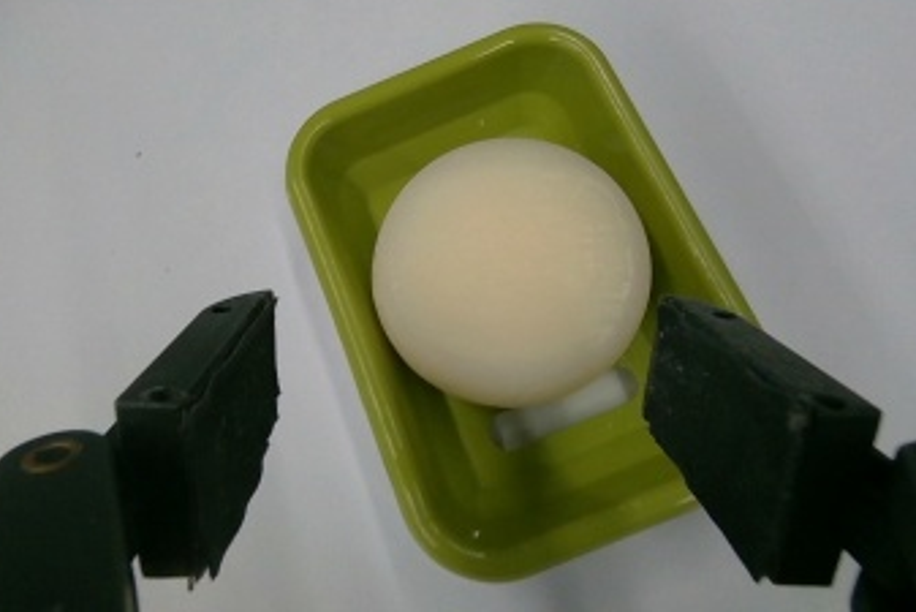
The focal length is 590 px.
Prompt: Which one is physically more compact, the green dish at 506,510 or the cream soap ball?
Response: The cream soap ball.

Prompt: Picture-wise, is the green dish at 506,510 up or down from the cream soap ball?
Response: Down.

